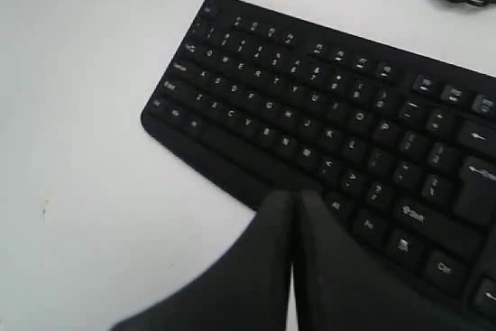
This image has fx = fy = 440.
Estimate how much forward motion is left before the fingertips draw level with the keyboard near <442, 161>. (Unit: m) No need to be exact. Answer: Approximately 0.14 meters
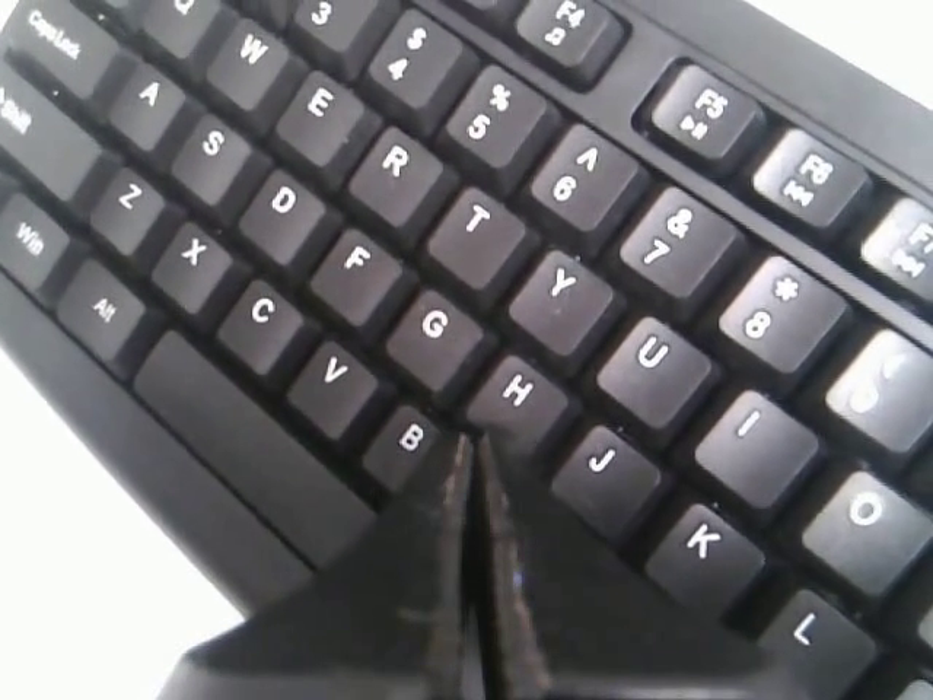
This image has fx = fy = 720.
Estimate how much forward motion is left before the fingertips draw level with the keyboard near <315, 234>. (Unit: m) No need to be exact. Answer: Approximately 0.03 meters
